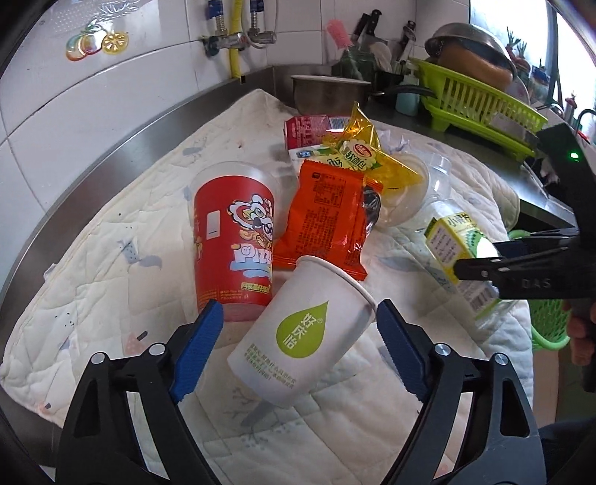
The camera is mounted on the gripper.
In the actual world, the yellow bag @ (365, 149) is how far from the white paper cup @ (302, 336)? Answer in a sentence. From the yellow bag @ (365, 149) to the white paper cup @ (302, 336) it is 179 millimetres.
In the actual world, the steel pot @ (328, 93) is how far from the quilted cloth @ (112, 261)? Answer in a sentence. From the steel pot @ (328, 93) to the quilted cloth @ (112, 261) it is 470 millimetres.
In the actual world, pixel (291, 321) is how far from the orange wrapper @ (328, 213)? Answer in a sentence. From pixel (291, 321) to the orange wrapper @ (328, 213) it is 107 millimetres.
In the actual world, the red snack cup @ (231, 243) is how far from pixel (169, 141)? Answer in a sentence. From the red snack cup @ (231, 243) to pixel (169, 141) it is 238 millimetres.
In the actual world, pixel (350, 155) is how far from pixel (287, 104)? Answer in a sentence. From pixel (350, 155) to pixel (287, 104) it is 453 millimetres.
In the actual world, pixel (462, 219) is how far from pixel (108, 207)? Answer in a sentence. From pixel (462, 219) to pixel (108, 207) it is 379 millimetres.
